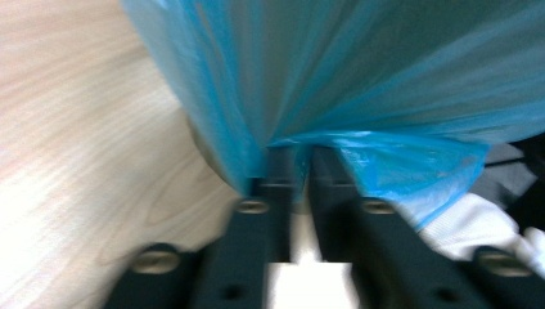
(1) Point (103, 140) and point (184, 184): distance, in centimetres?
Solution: 5.6 centimetres
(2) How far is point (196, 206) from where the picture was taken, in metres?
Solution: 0.168 metres
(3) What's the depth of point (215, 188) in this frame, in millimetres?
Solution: 178 millimetres
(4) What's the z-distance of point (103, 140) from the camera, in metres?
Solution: 0.170 metres
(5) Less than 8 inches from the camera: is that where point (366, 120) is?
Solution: yes
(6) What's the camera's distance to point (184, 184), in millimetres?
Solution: 173 millimetres
